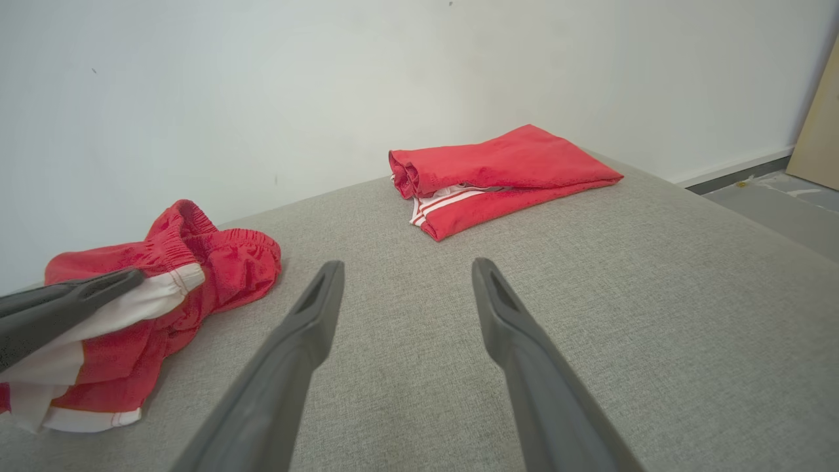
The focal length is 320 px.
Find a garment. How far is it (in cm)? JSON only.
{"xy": [470, 182], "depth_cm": 31.1}
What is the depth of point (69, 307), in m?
0.17
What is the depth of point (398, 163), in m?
0.39
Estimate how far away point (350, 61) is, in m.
0.55
